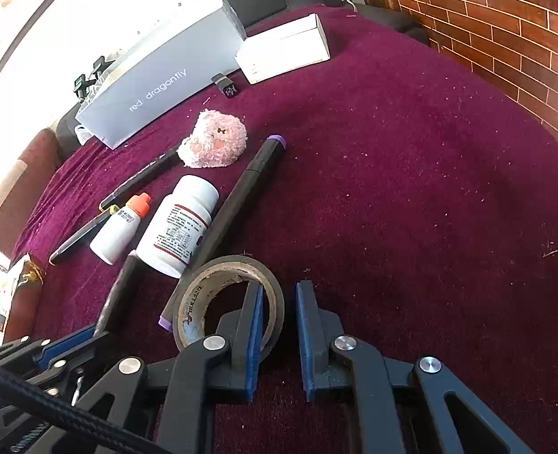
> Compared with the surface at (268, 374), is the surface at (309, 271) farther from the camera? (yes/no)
Yes
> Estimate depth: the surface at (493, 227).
Around 10.0 cm
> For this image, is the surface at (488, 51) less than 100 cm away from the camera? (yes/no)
Yes
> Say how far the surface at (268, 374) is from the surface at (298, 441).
Around 3.4 cm
